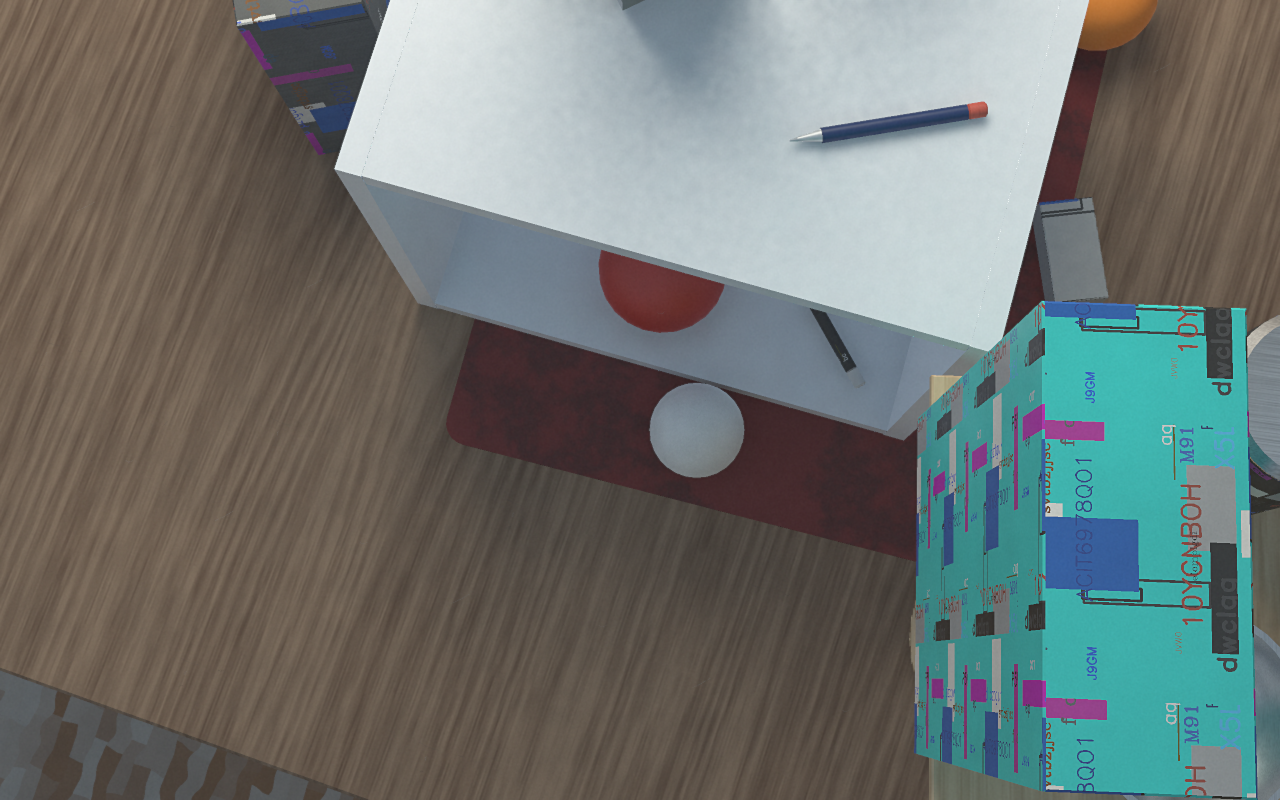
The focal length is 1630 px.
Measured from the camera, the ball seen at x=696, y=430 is 97 centimeters away.
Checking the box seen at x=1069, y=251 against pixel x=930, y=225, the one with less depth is pixel x=930, y=225.
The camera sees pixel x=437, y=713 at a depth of 100 centimeters.
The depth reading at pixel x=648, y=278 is 96 centimeters.
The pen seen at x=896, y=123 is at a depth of 76 centimeters.
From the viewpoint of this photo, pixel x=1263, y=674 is 72 centimeters away.
